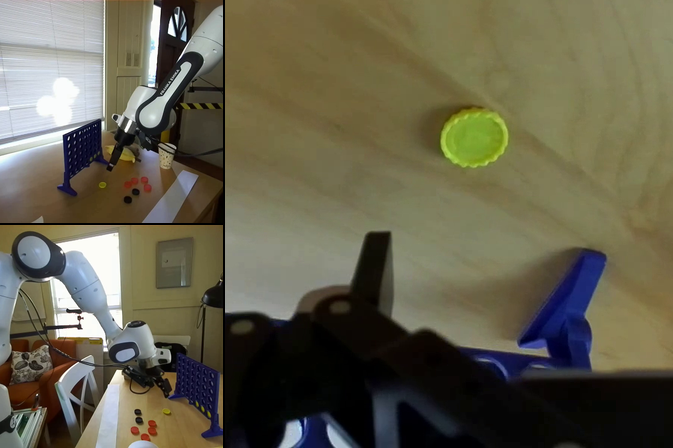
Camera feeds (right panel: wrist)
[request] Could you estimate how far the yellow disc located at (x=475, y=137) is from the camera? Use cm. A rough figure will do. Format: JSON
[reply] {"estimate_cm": 26}
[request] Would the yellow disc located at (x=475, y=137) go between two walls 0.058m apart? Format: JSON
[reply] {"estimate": true}
